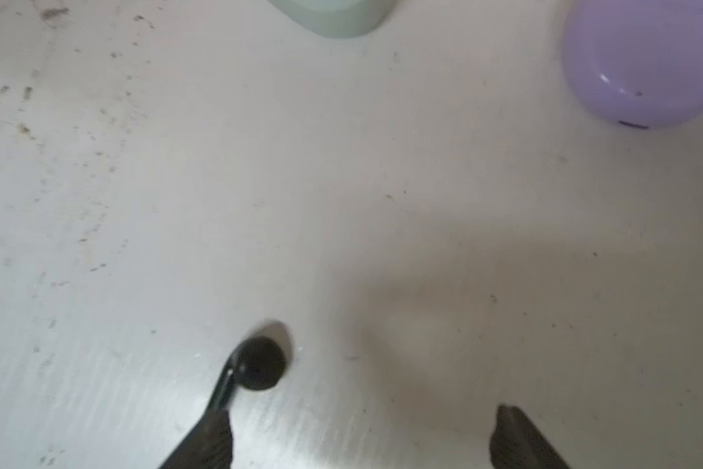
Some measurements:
> If I poke the lilac case @ [652, 40] on its left side, will it slide toward the centre of the photo?
No.
> Does hugging the right side of the frame give less or more clearance from the lilac case @ [652, 40] than hugging the left side?
Less.
